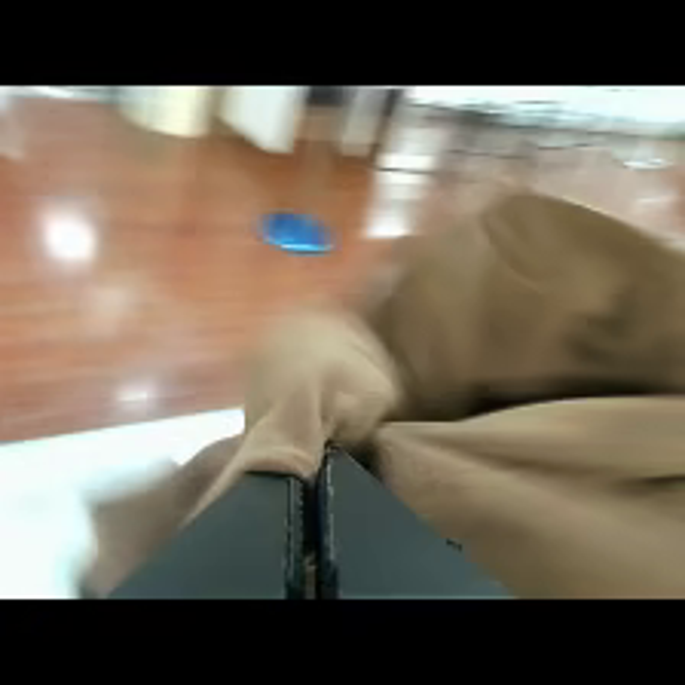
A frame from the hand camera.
> Find the distance between point 163,454 and the camera. In mm, please. Roughly is fine. Reply in plain English.
Roughly 809 mm from the viewpoint.
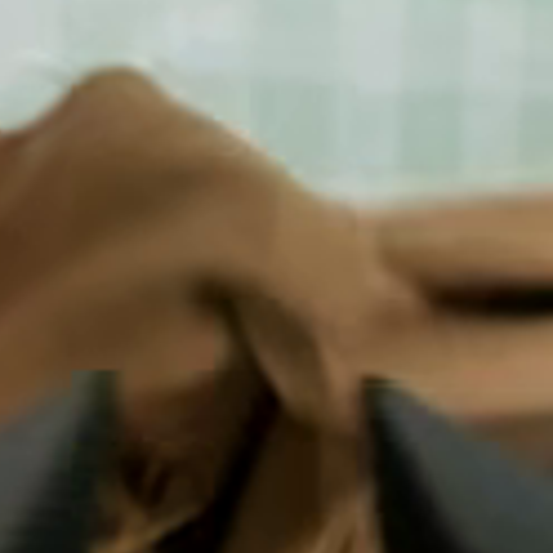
> Find the distance between point 256,109 and the camera. In mm, please. Roughly is fine. Reply in plain English.
Roughly 379 mm from the viewpoint.
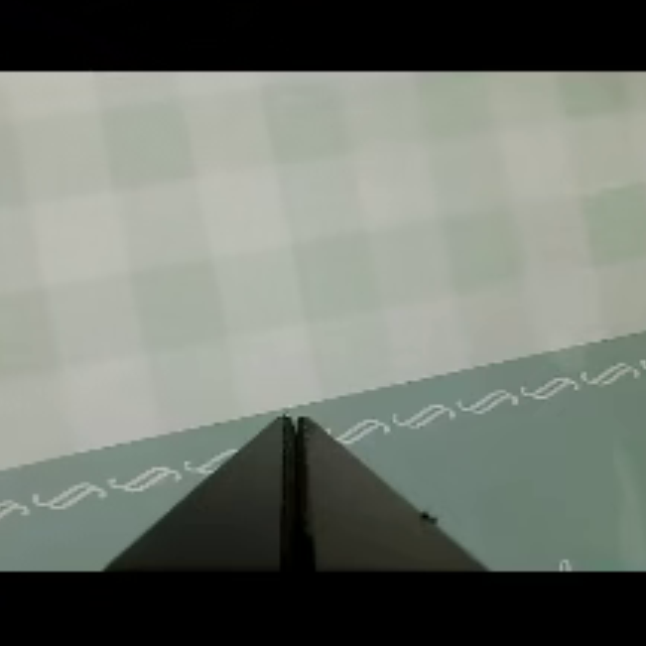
> Find the distance between point 221,108 and the camera. In mm, please. Roughly is fine. Reply in plain English.
Roughly 346 mm from the viewpoint.
